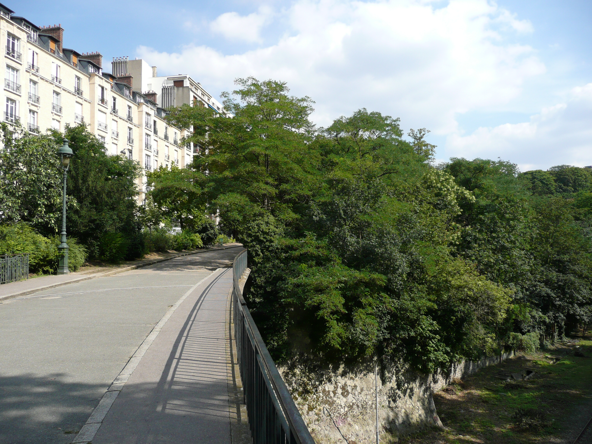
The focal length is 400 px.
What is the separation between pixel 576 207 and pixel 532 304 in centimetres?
2991

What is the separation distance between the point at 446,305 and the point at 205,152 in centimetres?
2172

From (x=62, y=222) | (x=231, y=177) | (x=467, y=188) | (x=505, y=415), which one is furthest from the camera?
(x=467, y=188)

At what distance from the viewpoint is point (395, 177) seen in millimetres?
25328

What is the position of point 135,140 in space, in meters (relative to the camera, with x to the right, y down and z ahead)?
(-19.28, -9.80, 48.44)

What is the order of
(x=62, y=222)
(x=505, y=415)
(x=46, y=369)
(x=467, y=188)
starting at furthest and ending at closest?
(x=467, y=188) → (x=505, y=415) → (x=62, y=222) → (x=46, y=369)

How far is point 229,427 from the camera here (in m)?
4.14

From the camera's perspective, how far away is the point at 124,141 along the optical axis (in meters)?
46.0

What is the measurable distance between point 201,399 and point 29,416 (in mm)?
1819

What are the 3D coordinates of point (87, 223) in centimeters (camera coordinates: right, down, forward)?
(-1165, 9, 2252)

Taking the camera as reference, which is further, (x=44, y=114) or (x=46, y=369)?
(x=44, y=114)

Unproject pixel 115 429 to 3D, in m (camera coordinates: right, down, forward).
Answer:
(-1.81, 2.08, 4.02)

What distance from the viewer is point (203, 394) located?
5016 mm

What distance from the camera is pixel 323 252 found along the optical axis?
16.7 m

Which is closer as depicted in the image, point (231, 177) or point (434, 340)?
point (434, 340)

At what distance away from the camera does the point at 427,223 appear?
790 inches

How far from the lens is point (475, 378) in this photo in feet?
84.2

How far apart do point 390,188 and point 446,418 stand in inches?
484

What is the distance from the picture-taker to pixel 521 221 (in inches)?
998

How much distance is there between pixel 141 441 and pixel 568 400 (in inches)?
1027

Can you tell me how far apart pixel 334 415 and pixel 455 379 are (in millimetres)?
11001

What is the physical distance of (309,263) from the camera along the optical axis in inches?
638
